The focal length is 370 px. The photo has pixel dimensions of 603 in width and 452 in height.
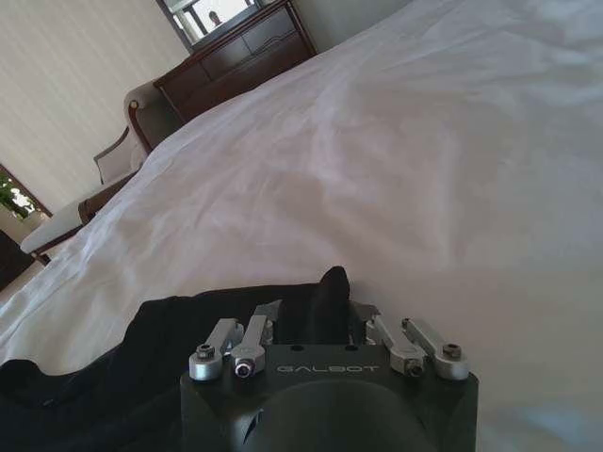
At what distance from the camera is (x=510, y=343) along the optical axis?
0.158 metres

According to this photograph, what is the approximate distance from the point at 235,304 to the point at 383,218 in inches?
4.98

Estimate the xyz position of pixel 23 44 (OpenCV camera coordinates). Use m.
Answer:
(-2.293, -1.550, 3.069)

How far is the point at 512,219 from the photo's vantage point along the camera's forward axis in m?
0.214

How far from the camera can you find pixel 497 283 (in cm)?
18.8

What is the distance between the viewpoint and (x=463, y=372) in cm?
11.6

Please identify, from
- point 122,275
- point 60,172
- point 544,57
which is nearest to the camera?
point 544,57

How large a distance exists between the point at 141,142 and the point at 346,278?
2.808 meters

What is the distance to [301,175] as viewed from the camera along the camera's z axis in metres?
0.399

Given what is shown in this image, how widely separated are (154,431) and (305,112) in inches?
19.45

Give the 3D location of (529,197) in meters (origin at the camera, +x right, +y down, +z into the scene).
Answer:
(0.140, -0.019, 0.220)

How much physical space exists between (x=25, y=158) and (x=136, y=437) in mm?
4346

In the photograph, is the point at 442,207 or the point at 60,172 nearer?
the point at 442,207

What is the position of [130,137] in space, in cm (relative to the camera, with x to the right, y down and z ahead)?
(-146.5, -80.5, 323.4)

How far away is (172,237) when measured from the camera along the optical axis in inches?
17.87

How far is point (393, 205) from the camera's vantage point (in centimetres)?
28.1

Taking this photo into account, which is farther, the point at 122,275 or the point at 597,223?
the point at 122,275

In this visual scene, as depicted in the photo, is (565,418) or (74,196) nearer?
(565,418)

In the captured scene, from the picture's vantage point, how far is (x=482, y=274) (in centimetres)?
19.7

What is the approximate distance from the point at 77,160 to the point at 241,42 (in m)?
2.146

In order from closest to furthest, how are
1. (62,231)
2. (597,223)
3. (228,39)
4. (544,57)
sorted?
(597,223)
(544,57)
(228,39)
(62,231)

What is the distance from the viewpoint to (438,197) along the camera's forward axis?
10.34 inches

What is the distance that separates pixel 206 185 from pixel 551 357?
19.33 inches
